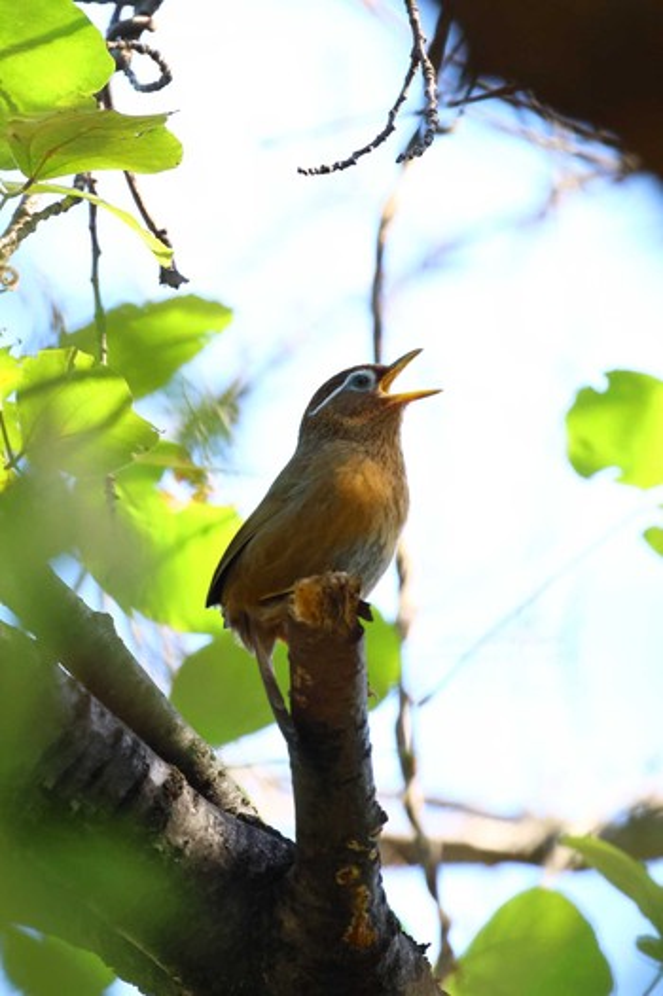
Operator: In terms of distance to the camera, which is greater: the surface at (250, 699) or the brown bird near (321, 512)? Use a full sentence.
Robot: Given the surface at (250, 699) and the brown bird near (321, 512), the farther one from the lens is the brown bird near (321, 512).
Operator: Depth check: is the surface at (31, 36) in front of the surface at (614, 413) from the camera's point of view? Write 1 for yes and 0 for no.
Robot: 1
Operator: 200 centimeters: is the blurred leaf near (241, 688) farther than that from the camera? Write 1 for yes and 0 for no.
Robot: 0
